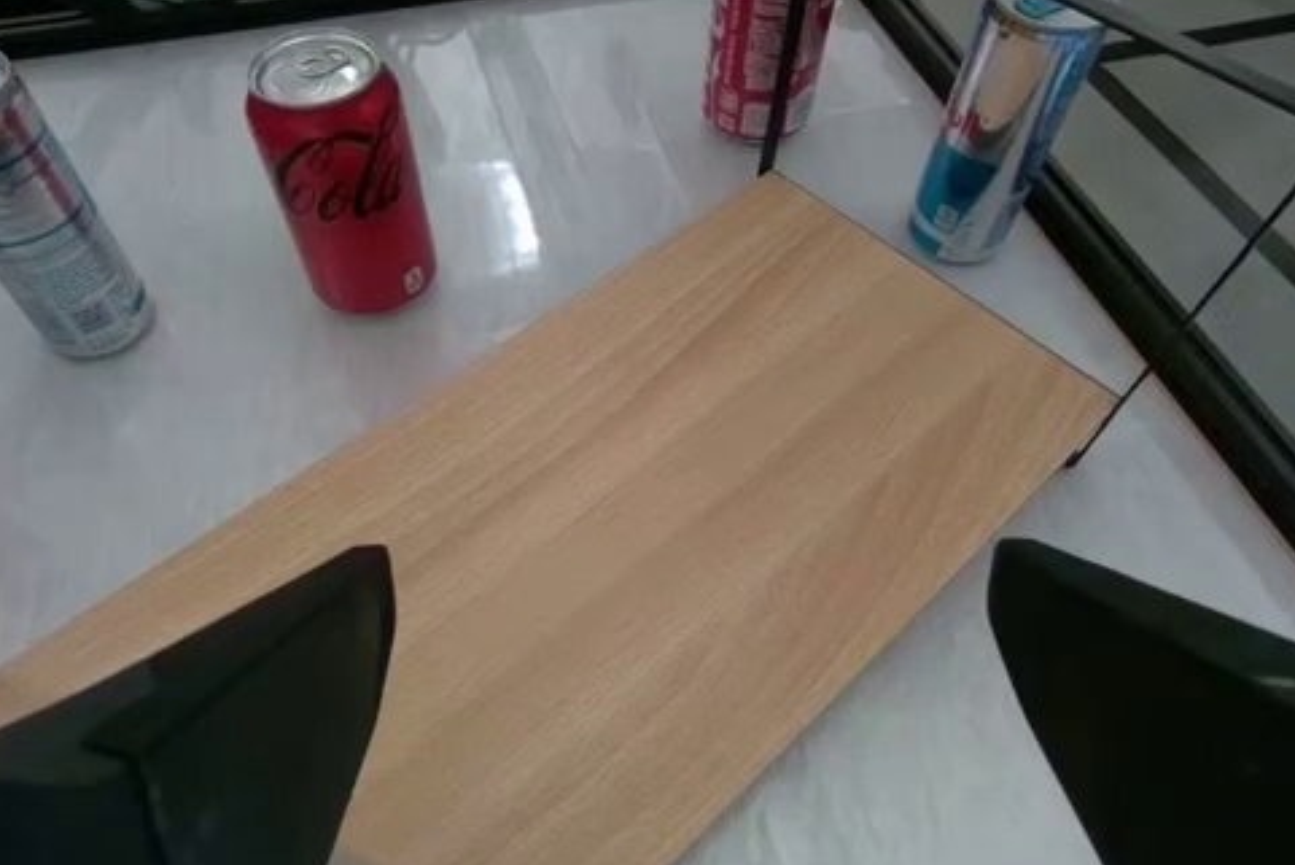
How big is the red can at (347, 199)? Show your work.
Physical span ≈ 12.7 cm
Edges: (306, 32), (375, 310)
Span in the image = √((375 - 306)² + (310 - 32)²) = 286 px
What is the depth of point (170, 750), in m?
0.060
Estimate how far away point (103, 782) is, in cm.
5.4
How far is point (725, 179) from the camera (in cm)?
52.0
